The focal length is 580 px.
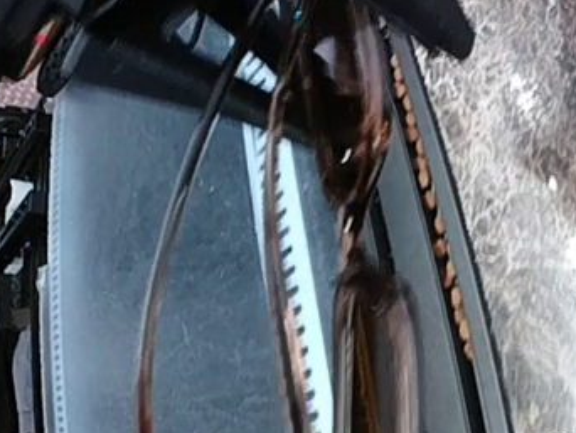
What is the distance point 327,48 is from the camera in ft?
0.399

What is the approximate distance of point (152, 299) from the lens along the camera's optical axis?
408 mm

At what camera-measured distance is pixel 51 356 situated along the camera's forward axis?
1.870 feet

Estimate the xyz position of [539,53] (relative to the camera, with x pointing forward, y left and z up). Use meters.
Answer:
(0.211, -0.102, 0.065)

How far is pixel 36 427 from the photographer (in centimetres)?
60.6

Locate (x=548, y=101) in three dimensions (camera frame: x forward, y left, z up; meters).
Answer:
(0.206, -0.101, 0.044)

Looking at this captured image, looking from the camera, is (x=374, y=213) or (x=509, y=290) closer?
(x=509, y=290)

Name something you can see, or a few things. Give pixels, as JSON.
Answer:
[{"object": "sunglasses", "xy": [369, 403]}]

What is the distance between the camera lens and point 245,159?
348 mm

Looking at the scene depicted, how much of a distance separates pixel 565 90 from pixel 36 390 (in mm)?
627

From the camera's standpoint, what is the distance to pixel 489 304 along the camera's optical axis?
0.216 m

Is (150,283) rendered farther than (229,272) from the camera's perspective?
Yes

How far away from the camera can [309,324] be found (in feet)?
0.941

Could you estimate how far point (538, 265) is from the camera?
20.2 centimetres

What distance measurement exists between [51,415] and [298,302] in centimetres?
40.5

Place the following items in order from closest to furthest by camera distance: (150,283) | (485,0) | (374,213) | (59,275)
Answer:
(485,0)
(374,213)
(150,283)
(59,275)

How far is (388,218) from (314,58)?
0.486 ft
